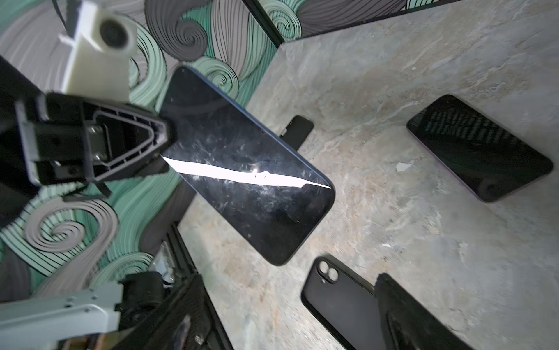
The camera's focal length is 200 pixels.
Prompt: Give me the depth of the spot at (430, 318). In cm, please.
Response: 6.7cm

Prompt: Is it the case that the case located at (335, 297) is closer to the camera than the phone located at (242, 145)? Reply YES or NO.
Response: NO

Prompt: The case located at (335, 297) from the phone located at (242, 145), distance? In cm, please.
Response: 25.9cm

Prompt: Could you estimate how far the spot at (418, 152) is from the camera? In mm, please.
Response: 295mm

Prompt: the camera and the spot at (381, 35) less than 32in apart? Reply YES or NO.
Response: YES

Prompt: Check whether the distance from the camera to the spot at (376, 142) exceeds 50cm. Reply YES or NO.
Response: NO

